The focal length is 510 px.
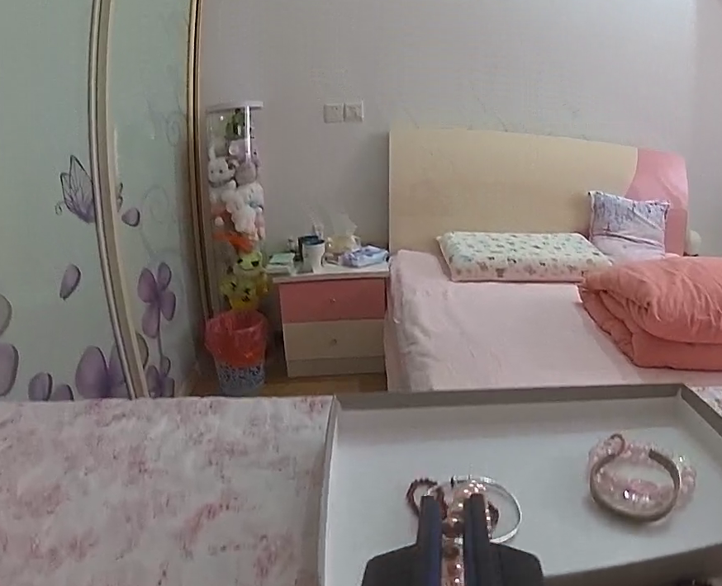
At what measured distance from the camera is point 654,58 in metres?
2.074

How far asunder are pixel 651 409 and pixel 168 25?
85.02 inches

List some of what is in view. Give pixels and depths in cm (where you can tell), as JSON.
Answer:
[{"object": "floral bedspread", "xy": [82, 509], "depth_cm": 32.5}, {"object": "metal bangle", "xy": [638, 480]}, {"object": "orange quilt", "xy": [701, 310], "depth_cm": 109.5}]

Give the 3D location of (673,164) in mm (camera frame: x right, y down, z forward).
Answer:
(1518, -721, 2159)

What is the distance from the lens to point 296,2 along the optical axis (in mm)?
2071

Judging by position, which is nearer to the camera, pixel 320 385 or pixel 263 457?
pixel 263 457

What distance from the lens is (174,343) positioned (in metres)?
2.000

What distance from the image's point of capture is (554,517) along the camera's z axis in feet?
0.970

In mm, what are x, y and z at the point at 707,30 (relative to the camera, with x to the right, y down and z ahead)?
(1721, -1542, 1999)

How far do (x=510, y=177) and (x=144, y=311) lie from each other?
5.329 feet

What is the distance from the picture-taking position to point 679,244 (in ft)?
7.117

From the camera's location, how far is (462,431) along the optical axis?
404 millimetres

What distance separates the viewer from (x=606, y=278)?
1.435m

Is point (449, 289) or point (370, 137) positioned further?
point (370, 137)

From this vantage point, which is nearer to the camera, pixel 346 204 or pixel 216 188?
pixel 216 188

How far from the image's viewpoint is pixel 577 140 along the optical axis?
7.082 ft

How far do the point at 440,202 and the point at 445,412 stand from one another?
6.289 feet

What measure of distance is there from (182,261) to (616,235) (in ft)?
6.316
